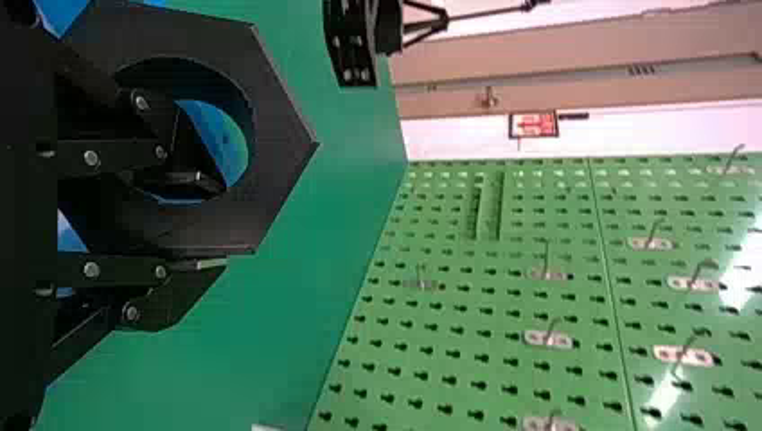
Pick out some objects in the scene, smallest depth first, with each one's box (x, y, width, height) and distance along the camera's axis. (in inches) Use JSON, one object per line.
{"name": "green pegboard", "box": [309, 154, 453, 277], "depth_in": 28.7}
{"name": "metal pegboard hook", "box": [404, 264, 33, 27], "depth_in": 32.9}
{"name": "red sign", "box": [509, 111, 50, 27], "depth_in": 56.1}

